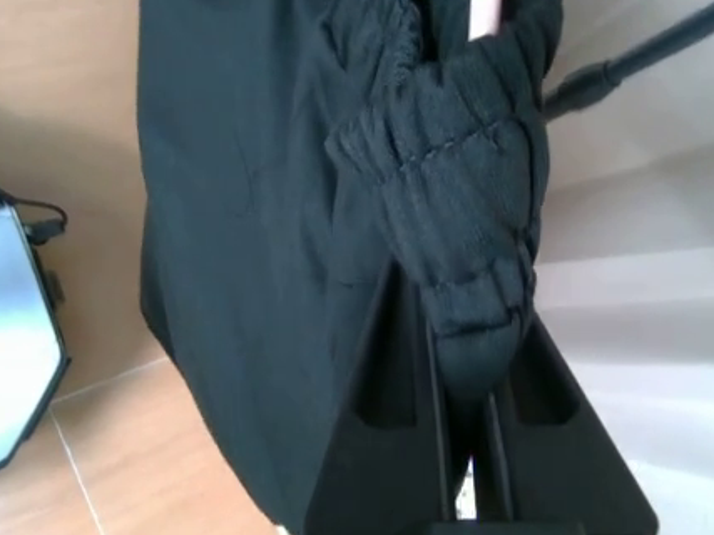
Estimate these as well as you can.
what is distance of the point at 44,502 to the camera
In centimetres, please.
The camera is 97.7 cm from the point at 44,502.
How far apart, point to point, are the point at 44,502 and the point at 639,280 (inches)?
Best guess: 41.6 in.
